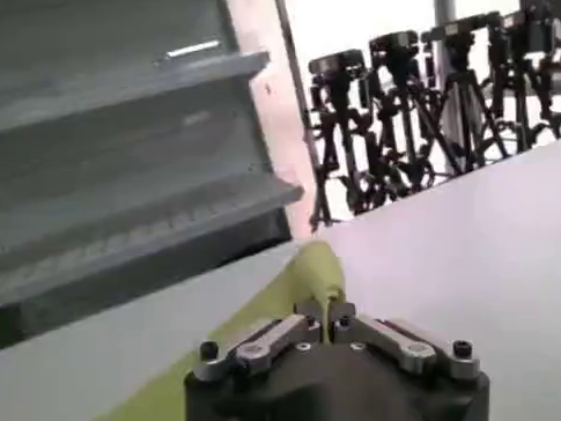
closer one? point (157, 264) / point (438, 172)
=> point (157, 264)
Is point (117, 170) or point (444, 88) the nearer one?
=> point (117, 170)
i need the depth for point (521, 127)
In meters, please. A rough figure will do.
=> 1.3 meters
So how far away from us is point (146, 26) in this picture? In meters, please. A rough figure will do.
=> 1.2 meters
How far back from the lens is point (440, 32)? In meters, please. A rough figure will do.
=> 1.4 meters
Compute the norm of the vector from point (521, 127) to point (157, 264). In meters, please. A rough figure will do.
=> 1.4 meters
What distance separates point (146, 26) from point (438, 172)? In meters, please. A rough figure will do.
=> 1.2 meters
